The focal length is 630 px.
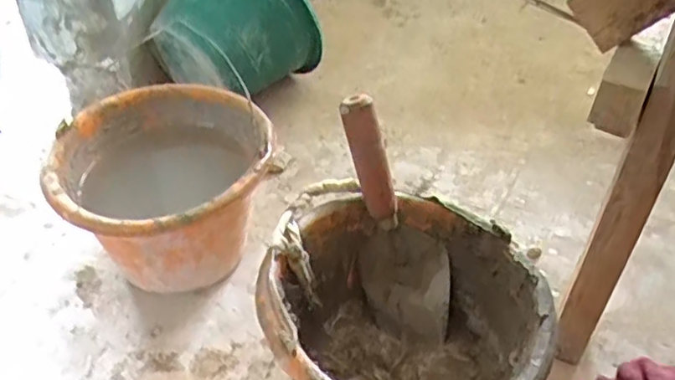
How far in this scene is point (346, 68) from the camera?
1100 mm

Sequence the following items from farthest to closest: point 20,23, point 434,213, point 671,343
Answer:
point 20,23
point 671,343
point 434,213

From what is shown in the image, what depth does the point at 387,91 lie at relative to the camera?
1055 millimetres

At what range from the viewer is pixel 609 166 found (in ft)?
2.98

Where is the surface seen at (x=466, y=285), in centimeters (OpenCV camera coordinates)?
(12.7, 9.5, 61.9)

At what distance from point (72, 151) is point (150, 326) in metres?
0.21

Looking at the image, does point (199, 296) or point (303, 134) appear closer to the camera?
point (199, 296)

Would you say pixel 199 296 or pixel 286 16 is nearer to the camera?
pixel 199 296

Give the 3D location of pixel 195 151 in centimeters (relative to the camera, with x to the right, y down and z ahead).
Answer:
(-18.8, -5.0, 82.9)

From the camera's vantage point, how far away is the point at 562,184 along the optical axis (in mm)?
899

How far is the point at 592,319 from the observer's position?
65.2 centimetres

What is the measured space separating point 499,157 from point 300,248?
466 millimetres

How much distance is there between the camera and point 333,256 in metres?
0.64

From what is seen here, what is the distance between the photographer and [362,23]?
3.866 ft

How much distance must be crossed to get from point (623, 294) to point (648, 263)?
0.267 ft

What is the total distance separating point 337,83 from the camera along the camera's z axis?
3.544ft

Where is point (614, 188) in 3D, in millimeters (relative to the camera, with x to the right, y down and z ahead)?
(250, -1, 566)

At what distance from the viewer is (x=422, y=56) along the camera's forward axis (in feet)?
3.66

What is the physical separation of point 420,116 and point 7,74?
0.62 metres

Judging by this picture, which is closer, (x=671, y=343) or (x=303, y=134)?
(x=671, y=343)

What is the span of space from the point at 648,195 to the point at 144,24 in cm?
72.0

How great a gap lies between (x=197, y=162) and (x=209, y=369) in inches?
11.72

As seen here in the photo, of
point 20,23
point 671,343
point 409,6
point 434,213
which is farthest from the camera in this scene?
point 409,6
